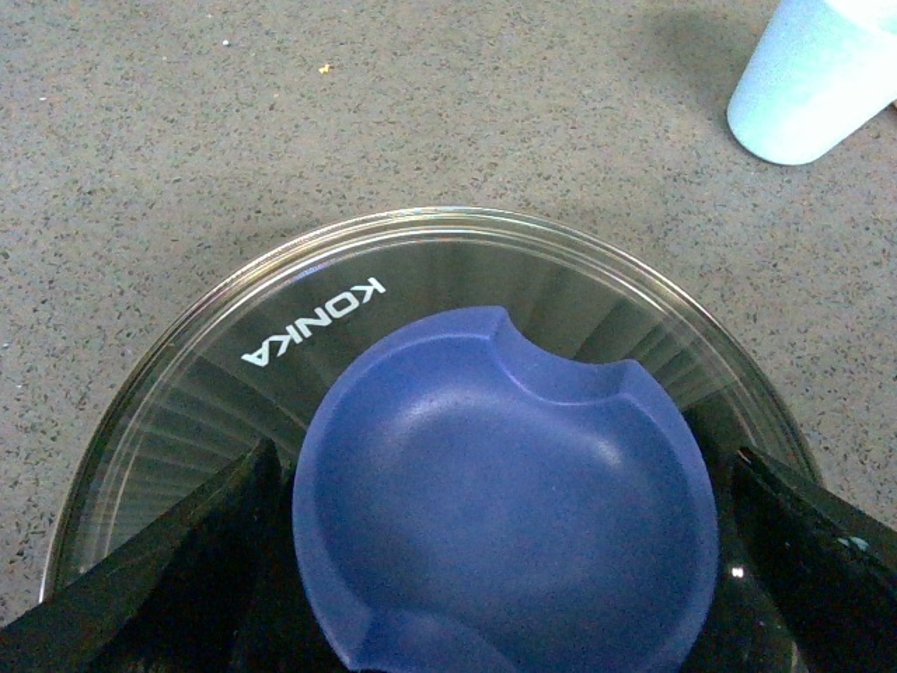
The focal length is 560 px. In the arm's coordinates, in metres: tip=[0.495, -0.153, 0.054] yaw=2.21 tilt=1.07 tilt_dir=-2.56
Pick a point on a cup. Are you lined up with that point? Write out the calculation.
Cup: at (820, 73)
Spot straight below the gripper: (496, 462)
Error right in the image ≈ 0.167 m
Error up in the image ≈ 0.208 m
Image right, in the arm's axes = (cos(yaw), sin(yaw)) = (cos(2.21), sin(2.21)) = (-0.597, 0.803)
Image up, in the arm's axes = (-sin(yaw), cos(yaw)) = (-0.803, -0.597)
Move = error right × image right + error up × image up = 0.167 × (-0.597, 0.803) + 0.208 × (-0.803, -0.597) = (-0.267, 0.010) m
New position = tip + move = (0.495, -0.153) + (-0.267, 0.010) = (0.228, -0.143) m
Length of the move = √((-0.267)² + 0.010²) = 0.267 m
Lined up (within 0.02 m)? 0.267 ≥ 0.02, so no
